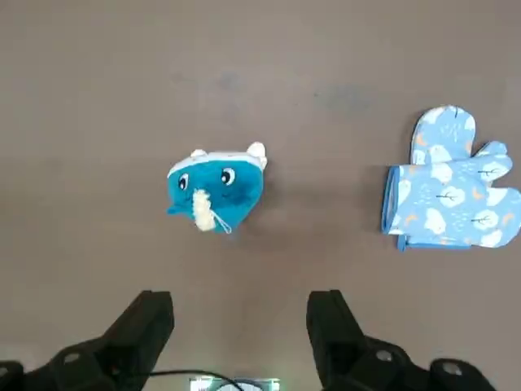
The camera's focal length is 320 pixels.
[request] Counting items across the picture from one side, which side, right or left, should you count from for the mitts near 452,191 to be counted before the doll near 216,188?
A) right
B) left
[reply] A)
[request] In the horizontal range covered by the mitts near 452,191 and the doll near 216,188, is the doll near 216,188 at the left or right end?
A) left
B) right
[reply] A)
